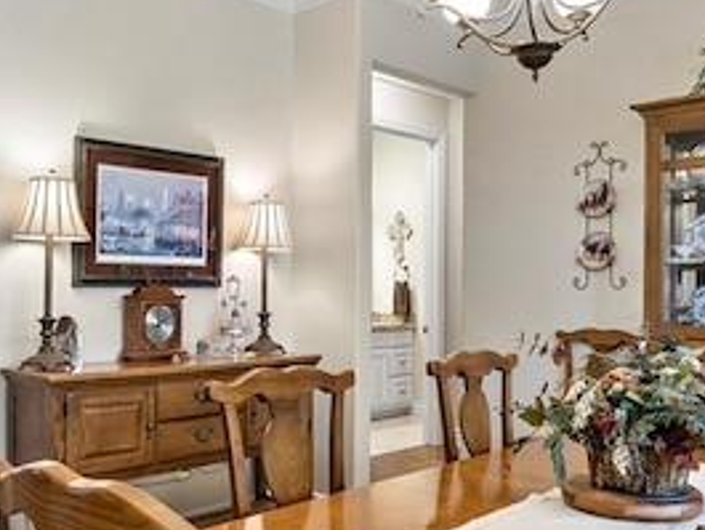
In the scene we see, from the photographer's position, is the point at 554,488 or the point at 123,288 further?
the point at 123,288

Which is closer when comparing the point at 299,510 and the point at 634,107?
the point at 299,510

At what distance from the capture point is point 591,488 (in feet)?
5.82

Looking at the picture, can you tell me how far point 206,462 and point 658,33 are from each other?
9.70ft

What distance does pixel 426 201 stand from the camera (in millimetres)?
6125

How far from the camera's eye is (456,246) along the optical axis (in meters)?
5.79

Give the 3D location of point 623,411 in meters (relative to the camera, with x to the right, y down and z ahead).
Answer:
(0.54, 0.30, 1.70)

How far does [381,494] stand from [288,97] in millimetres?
2871

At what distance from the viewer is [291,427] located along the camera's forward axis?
2035mm

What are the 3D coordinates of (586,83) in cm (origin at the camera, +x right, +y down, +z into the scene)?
(119, -93, 434)

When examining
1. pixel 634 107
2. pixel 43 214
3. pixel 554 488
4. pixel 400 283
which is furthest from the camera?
pixel 400 283

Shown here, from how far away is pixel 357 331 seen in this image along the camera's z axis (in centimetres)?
408

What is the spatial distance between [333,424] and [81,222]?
153 cm

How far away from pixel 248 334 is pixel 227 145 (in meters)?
0.95

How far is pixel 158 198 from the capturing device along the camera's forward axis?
369 cm

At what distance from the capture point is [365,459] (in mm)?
4282

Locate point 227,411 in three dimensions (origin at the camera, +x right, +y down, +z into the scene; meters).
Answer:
(-0.30, 0.35, 1.91)

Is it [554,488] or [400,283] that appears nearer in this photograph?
[554,488]

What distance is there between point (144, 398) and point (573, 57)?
281cm

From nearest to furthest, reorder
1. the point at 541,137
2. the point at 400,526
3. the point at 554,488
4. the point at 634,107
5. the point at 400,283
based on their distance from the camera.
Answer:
the point at 400,526
the point at 554,488
the point at 634,107
the point at 541,137
the point at 400,283

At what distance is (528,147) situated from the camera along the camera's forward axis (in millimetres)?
4559

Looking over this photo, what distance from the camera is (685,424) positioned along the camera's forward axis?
169 cm

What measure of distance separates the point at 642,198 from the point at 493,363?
6.06 feet
